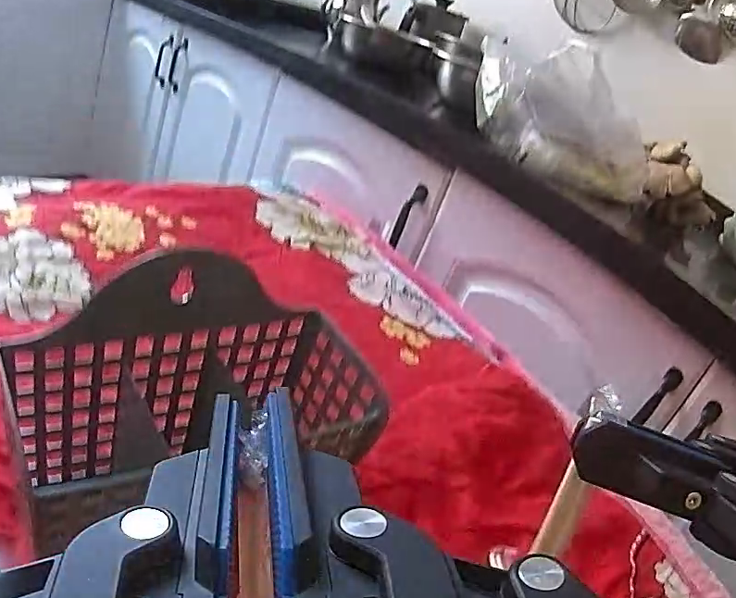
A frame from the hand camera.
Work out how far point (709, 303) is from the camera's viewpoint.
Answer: 18.8 inches
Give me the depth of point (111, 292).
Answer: 8.9 inches
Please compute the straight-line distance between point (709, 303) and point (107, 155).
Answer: 59.5 inches
